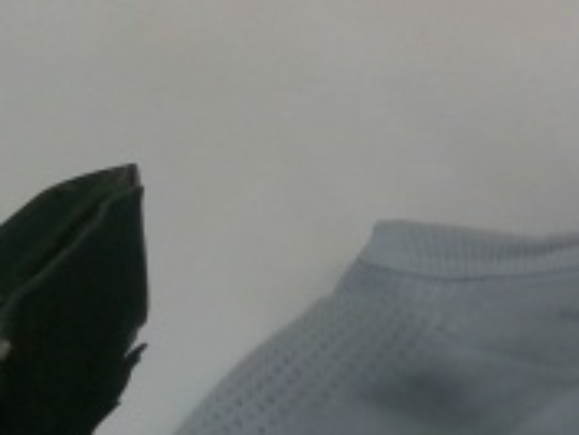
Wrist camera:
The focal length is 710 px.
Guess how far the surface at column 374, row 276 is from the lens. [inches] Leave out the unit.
8.6
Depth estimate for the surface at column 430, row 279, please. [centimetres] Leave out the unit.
21.1
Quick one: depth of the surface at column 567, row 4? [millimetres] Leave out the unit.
282
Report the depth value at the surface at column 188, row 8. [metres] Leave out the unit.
0.334
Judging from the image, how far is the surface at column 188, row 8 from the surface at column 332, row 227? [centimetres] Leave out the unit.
14.7
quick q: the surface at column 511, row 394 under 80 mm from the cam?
No.
